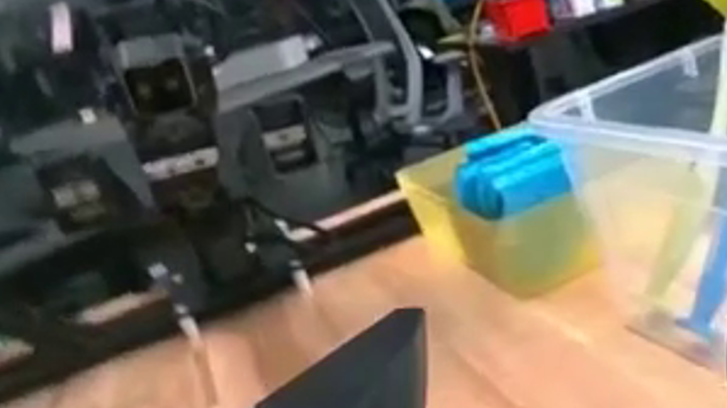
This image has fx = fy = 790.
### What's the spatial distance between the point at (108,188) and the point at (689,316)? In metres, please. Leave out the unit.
0.393

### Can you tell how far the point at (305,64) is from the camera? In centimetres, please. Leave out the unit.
130.1

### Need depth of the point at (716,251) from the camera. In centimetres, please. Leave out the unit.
36.4

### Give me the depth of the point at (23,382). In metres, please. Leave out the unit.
0.749

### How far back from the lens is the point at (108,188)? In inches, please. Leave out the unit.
22.7

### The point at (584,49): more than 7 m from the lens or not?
nope

